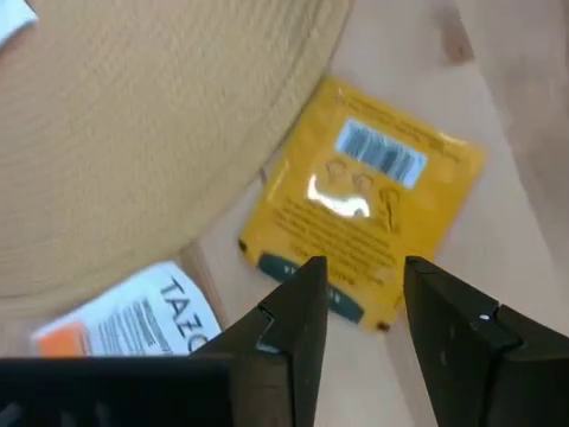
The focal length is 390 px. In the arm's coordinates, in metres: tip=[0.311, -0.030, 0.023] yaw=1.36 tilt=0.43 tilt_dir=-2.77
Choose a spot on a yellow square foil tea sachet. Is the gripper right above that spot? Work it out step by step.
Yellow square foil tea sachet: at (362, 222)
Where the gripper would land: (386, 265)
Gap right in the picture ≈ -0.008 m
Gap up in the picture ≈ 0.016 m
Picture right, in the arm's axes = (cos(yaw), sin(yaw)) = (cos(1.36), sin(1.36)) = (0.209, 0.978)
Picture up, in the arm's axes = (-sin(yaw), cos(yaw)) = (-0.978, 0.209)
Move = gap right * picture right + gap up * picture up = -0.008 * (0.209, 0.978) + 0.016 * (-0.978, 0.209) = (-0.017, -0.004) m
Target = tip + move = (0.311, -0.030) + (-0.017, -0.004) = (0.294, -0.034) m
Distance to move = sqrt((-0.017)^2 + (-0.004)^2) = 0.017 m
Lined up (within 0.02 m)? 0.017 < 0.02, so yes
